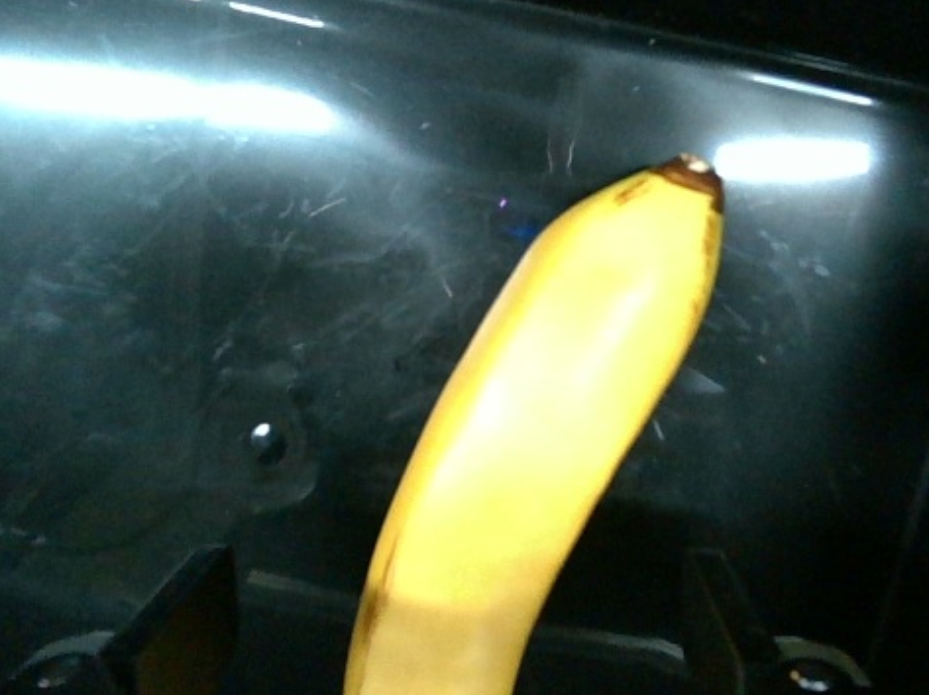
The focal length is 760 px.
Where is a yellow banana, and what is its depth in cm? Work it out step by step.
Position in the image: (541, 454)
Opposite edges: (426, 425), (602, 497)
Size in pixels = sqrt((602 - 426)**2 + (497 - 425)**2) = 190 px
Actual size ~ 3.5 cm
Depth = focal length * actual size / size in pixels = 760 * 3.5 / 190 = 14.0 cm
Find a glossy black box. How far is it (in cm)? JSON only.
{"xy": [167, 320], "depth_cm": 17.6}
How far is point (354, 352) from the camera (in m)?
0.17
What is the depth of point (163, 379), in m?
0.18
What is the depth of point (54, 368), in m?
0.18
